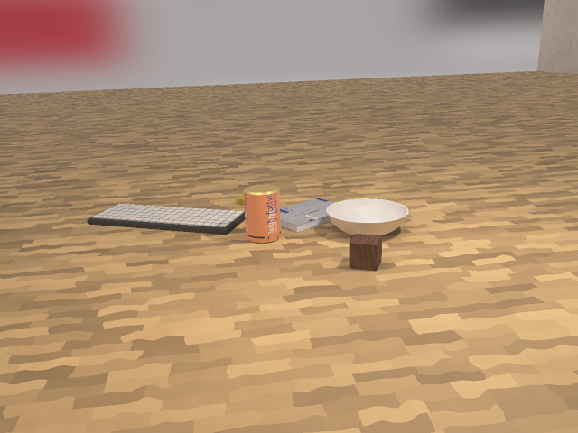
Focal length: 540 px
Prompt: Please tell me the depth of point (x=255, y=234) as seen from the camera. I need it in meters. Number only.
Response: 1.123

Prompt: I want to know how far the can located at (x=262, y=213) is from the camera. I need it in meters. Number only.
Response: 1.105

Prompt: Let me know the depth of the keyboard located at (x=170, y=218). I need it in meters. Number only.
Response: 1.255

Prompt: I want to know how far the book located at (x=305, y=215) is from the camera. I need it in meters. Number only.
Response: 1.250

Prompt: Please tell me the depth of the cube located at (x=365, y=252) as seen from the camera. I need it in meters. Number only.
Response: 0.974

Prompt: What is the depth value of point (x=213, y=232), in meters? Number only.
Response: 1.193

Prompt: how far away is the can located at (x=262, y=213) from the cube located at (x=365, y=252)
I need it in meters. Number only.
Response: 0.242

